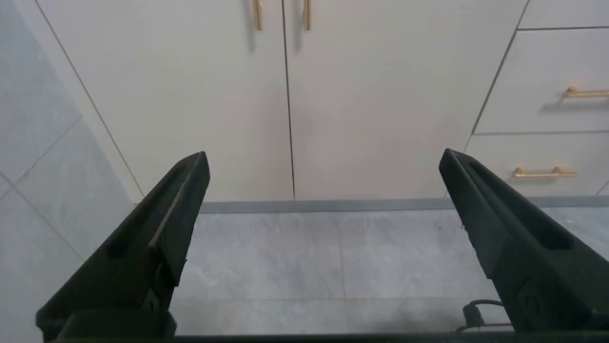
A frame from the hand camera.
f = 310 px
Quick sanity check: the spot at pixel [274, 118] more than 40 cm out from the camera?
yes
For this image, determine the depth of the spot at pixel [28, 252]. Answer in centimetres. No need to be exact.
52 cm
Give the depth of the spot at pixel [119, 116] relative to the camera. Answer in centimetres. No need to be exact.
67 cm
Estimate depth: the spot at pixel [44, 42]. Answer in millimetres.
550 mm
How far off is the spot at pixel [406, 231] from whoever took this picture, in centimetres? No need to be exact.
94 cm
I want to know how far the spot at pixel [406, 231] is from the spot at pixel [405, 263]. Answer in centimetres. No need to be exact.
11 cm
